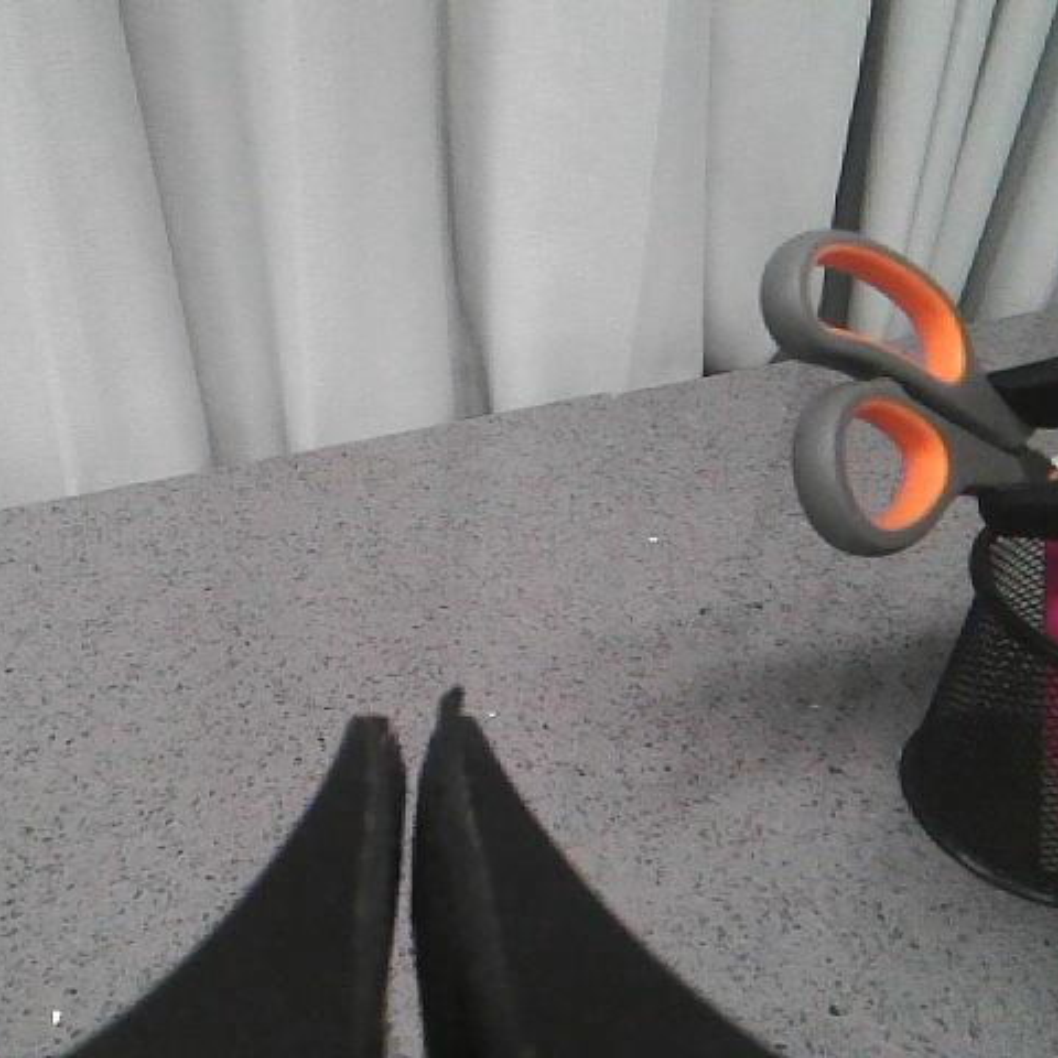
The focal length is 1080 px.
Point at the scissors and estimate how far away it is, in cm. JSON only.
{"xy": [957, 435], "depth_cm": 26.0}
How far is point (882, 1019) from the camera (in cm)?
31.2
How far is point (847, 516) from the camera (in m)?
0.23
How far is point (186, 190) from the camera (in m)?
0.49
